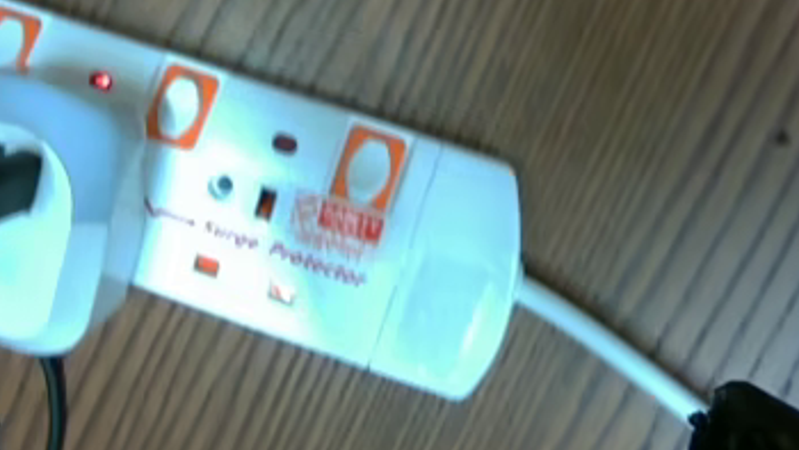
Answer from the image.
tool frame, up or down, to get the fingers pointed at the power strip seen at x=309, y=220 down
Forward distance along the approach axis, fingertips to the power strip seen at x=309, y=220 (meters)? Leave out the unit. 0.100
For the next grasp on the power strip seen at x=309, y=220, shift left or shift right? left
